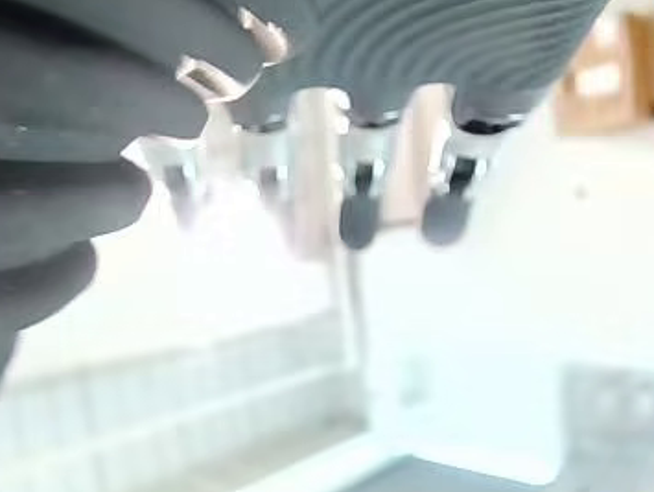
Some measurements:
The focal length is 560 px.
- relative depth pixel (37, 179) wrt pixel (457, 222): -12.7 centimeters.
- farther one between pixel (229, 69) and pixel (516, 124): Pixel (516, 124).
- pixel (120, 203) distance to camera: 7.2 centimeters.
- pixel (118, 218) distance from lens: 7.4 centimeters.
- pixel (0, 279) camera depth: 6.4 centimeters.
